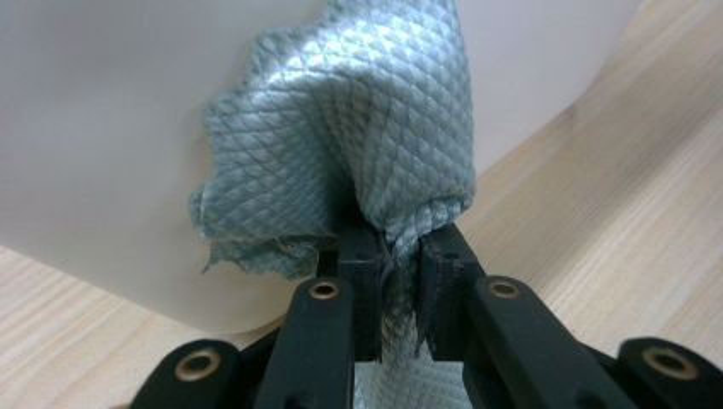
Seen from the camera, pixel <604, 271> lies at a depth of 16.2 cm.
Seen from the camera, pixel <282, 295> lies at a depth of 15.1 cm.
Seen from the camera, pixel <491, 183> lies at a depth of 19.1 cm.
Seen from the camera, pixel <4, 300> lies at a depth of 18.1 cm.
